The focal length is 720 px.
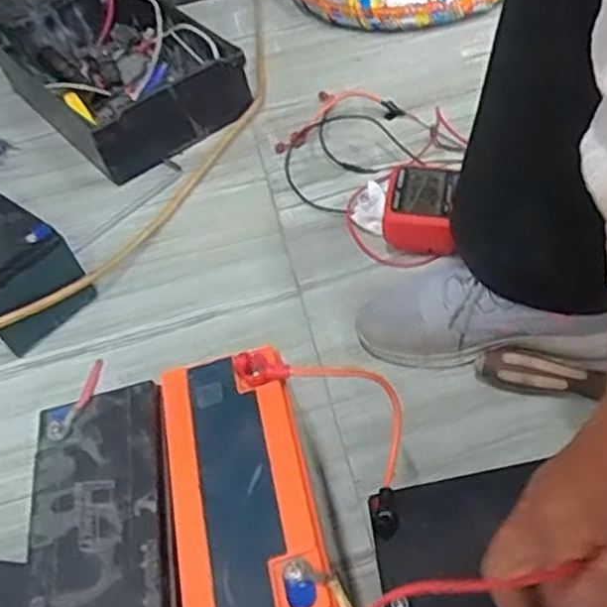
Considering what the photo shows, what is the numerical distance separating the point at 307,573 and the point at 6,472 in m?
0.402

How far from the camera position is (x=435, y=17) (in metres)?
1.049

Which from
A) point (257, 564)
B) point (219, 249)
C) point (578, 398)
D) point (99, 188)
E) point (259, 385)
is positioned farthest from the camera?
point (99, 188)

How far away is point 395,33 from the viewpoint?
1.067 metres

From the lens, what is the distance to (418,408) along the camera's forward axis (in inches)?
25.39

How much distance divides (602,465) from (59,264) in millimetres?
587

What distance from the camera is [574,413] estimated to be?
23.41 inches

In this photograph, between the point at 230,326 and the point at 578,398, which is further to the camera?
the point at 230,326

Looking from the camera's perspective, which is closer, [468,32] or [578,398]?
[578,398]

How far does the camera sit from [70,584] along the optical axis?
403 millimetres

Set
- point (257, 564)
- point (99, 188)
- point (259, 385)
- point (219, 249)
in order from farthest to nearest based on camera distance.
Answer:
point (99, 188) > point (219, 249) > point (259, 385) > point (257, 564)

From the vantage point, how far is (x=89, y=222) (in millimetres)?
905

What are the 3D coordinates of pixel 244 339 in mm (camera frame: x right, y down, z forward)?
(-57, 37, 744)

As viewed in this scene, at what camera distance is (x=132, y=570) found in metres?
0.402

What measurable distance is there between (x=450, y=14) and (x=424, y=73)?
0.117m

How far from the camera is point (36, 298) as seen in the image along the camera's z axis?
2.439 feet

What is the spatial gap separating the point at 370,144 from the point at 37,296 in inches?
16.56

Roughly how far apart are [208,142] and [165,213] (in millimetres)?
140

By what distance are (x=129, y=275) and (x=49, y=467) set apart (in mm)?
391

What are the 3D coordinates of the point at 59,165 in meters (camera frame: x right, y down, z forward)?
(-0.312, -0.180, 0.995)

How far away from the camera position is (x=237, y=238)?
32.98 inches

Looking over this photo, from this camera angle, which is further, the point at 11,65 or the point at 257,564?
the point at 11,65

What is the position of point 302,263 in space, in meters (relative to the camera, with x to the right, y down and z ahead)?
(0.001, -0.044, 0.793)
